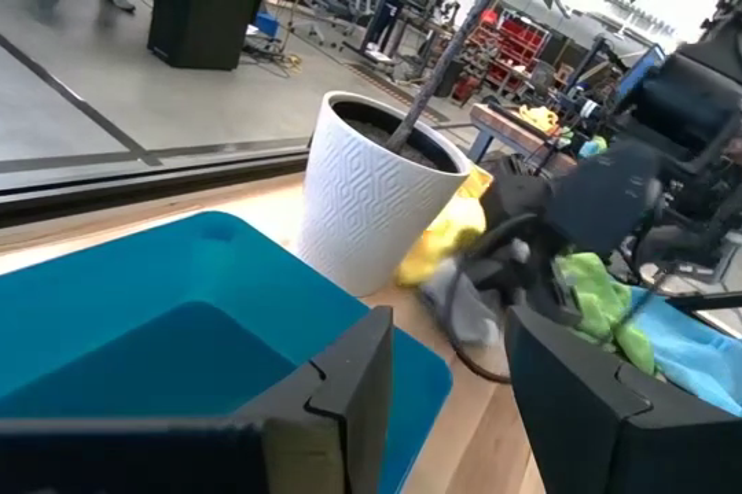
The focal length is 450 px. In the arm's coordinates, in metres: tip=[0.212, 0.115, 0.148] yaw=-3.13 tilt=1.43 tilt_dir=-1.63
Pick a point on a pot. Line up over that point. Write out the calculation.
Pot: pixel (370, 185)
Where the gripper would land: below the image
Error right in the image ≈ -0.020 m
Error up in the image ≈ 0.216 m
Image right, in the arm's axes = (cos(yaw), sin(yaw)) = (cos(-3.13), sin(-3.13)) = (-1.000, -0.012)
Image up, in the arm's axes = (-sin(yaw), cos(yaw)) = (0.012, -1.000)
Move = error right × image right + error up × image up = -0.020 × (-1.000, -0.012) + 0.216 × (0.012, -1.000) = (0.023, -0.216) m
Goal = tip + move = (0.212, 0.115) + (0.023, -0.216) = (0.235, -0.101) m
Distance to move = √(0.023² + (-0.216)²) = 0.217 m
Lined up already (within 0.02 m)? 0.217 ≥ 0.02, so no
